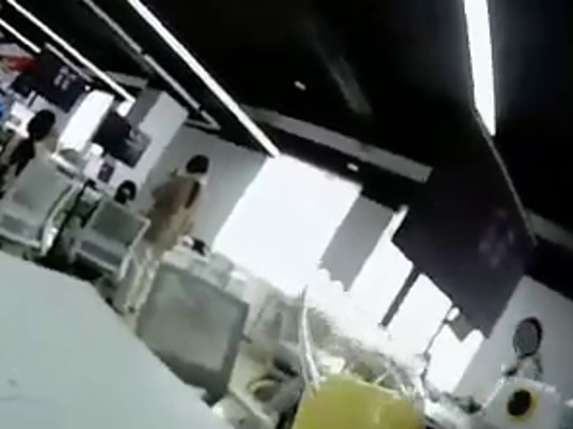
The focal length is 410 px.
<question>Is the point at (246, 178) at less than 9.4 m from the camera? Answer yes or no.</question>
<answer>Yes</answer>
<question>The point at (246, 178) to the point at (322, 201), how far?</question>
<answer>Roughly 1.25 m.</answer>
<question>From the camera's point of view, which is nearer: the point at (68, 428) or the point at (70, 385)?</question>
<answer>The point at (68, 428) is nearer the lens.</answer>
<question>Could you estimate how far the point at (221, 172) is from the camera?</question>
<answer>The camera is 6.13 m from the point at (221, 172).</answer>
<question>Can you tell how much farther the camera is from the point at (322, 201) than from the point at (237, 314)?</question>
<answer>Depth difference is 3.69 m.</answer>
